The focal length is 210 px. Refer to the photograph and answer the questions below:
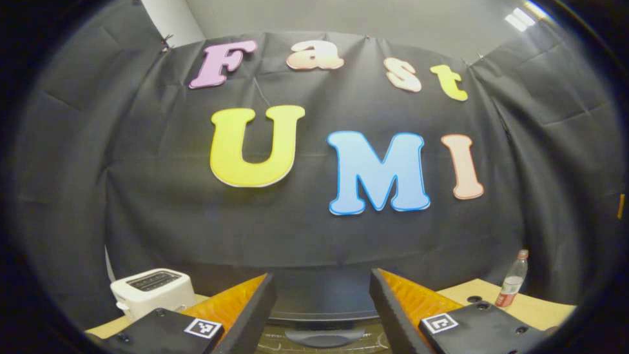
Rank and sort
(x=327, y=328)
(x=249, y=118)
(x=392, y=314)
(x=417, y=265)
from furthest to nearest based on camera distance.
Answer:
(x=249, y=118)
(x=417, y=265)
(x=327, y=328)
(x=392, y=314)

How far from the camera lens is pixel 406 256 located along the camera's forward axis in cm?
60.3

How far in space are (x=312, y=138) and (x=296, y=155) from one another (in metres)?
0.088

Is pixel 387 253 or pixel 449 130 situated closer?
pixel 387 253

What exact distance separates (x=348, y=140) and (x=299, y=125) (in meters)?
0.183

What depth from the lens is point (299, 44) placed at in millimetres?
837

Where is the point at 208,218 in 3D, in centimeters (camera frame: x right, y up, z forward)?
(-34.7, -15.1, 59.9)

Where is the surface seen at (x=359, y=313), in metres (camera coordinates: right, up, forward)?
(0.071, -0.244, 0.253)

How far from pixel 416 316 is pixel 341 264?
0.575 m

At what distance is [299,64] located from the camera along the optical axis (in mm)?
802

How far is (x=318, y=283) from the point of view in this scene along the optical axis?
56.9 centimetres

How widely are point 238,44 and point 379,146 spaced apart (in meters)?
0.964

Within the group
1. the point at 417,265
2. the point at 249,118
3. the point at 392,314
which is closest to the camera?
the point at 392,314

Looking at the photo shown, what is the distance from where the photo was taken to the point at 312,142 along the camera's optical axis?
0.693 m

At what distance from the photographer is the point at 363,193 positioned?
2.179 ft

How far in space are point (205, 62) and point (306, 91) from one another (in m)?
0.611

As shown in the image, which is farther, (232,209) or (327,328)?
(232,209)

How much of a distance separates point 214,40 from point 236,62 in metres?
0.362

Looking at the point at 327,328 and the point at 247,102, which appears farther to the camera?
the point at 247,102

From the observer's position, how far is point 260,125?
2.326ft

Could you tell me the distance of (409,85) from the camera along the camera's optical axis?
802 millimetres

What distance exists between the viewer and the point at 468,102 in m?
0.830

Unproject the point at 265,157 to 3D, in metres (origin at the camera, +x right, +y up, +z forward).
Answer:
(-0.163, 0.076, 0.675)
